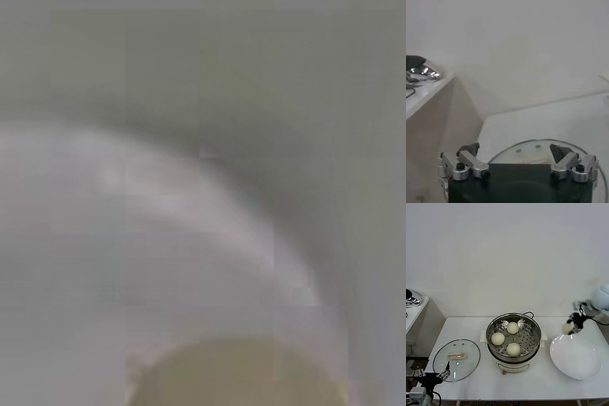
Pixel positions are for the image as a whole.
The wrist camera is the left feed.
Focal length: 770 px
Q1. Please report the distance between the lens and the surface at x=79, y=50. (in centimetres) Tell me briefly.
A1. Close to 39.6 cm.

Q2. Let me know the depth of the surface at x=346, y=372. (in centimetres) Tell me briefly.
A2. Depth: 38.5 cm.

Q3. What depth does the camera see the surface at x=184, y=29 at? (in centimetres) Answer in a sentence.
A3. Its depth is about 40.9 cm.

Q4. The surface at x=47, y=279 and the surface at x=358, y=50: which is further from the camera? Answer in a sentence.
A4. That would be the surface at x=358, y=50.

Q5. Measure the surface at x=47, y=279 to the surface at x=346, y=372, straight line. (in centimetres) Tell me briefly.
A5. 15.7 cm

